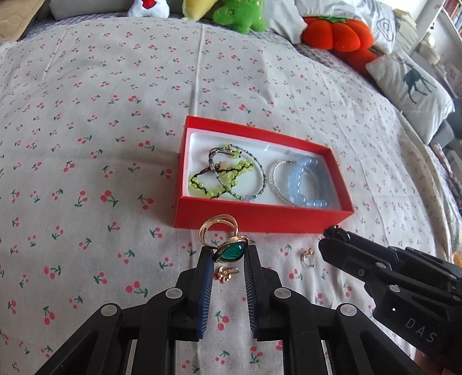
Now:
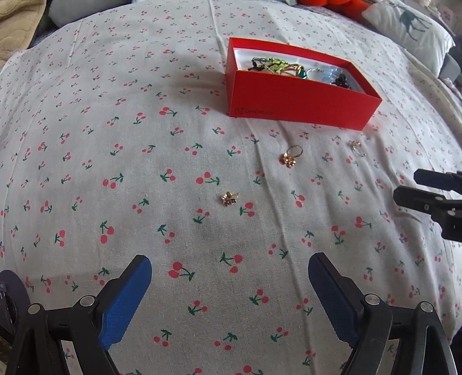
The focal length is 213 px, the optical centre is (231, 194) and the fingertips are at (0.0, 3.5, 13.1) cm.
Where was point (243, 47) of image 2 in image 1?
[203, 129]
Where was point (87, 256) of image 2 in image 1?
[34, 330]
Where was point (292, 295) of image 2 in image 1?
out of view
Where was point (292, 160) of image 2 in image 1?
[228, 275]
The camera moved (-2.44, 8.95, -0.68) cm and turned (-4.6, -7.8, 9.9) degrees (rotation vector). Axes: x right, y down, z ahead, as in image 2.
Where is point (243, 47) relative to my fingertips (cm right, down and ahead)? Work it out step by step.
Match in image 1: (203, 129)
Lens distortion: too large to triangulate
Depth by eye ≈ 21.8 cm
Right of the camera ≈ 1.5 cm
Down from the camera ≈ -18.1 cm
From the fingertips = (right, down, depth) - fingertips = (1.5, -18.1, 21.8) - (0.0, 3.5, 13.1) = (1.5, -21.6, 8.7) cm
Would closing now pinch that exact spot? no
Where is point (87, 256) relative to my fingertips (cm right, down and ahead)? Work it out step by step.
Match in image 1: (34, 330)
Lens distortion: too large to triangulate
Depth by eye ≈ 12.9 cm
Right of the camera ≈ -10.9 cm
Down from the camera ≈ 4.7 cm
From the fingertips = (right, down, depth) - fingertips = (-10.9, 4.7, 12.9) - (0.0, 3.5, 13.1) = (-10.9, 1.2, -0.2) cm
Would closing now pinch that exact spot? no
